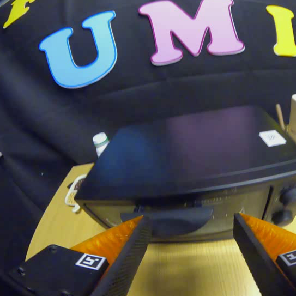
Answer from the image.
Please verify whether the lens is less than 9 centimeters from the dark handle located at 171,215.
no
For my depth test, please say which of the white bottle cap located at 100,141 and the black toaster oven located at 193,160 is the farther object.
white bottle cap
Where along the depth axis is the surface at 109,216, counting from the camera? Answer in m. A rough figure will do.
0.25
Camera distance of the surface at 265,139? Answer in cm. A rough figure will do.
21
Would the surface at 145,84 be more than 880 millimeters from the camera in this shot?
no
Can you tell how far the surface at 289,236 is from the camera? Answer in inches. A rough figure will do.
3
